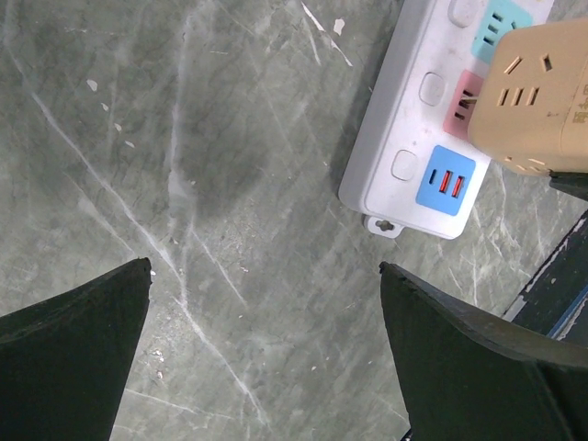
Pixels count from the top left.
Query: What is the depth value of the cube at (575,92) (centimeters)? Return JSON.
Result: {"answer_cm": 15}
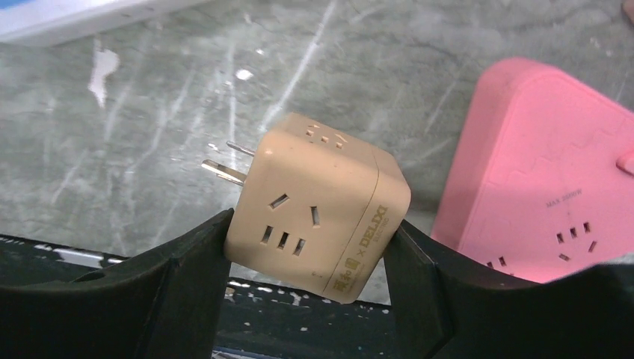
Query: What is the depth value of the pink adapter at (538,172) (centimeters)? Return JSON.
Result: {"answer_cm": 14}
